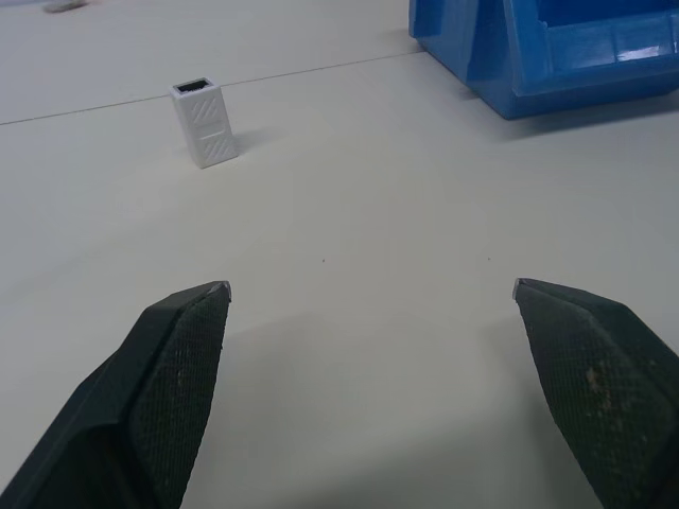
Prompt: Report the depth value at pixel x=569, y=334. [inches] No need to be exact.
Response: 3 in

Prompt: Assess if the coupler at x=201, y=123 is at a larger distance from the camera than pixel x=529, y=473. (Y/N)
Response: Y

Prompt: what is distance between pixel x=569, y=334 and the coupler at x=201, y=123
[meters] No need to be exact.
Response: 0.17 m

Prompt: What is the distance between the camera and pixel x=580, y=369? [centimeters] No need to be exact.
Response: 7 cm

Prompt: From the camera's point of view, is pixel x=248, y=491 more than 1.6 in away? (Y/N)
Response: Y

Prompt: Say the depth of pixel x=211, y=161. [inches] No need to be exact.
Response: 8 in

